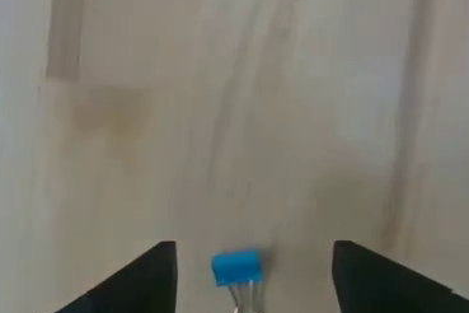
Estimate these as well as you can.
The camera is separated from the small blue binder clip at [239, 269] by thirteen centimetres.
The gripper, to aim squarely at the small blue binder clip at [239, 269], must move in the image down.
